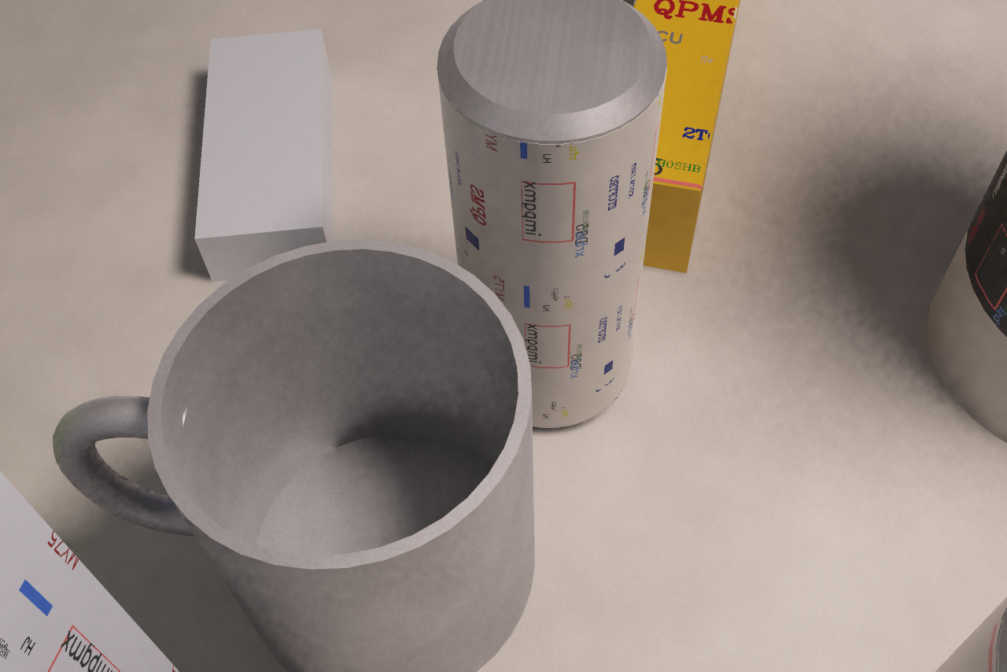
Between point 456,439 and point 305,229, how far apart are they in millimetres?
91

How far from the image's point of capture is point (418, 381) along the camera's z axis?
0.312 meters

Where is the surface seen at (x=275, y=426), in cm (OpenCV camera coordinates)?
(-6.5, 2.6, 30.8)

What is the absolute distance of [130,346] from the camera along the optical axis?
0.367 metres

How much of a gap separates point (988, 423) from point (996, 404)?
0.40 inches

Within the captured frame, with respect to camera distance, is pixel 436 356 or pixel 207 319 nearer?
pixel 207 319

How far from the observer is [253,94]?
0.400 metres

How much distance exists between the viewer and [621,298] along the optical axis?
29.6 cm

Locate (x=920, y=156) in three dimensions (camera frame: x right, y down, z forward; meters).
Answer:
(0.156, -0.067, 0.405)

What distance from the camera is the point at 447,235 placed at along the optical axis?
390 millimetres

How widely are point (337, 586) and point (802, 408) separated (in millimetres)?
179

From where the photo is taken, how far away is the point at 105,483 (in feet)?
0.934

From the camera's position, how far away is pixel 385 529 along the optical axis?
322 millimetres

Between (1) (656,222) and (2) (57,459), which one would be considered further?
(1) (656,222)

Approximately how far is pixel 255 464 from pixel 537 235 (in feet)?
0.358

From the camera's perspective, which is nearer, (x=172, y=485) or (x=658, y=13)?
(x=172, y=485)

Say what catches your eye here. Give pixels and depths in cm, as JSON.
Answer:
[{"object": "block", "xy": [264, 150], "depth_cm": 38.4}]

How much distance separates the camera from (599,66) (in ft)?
0.796
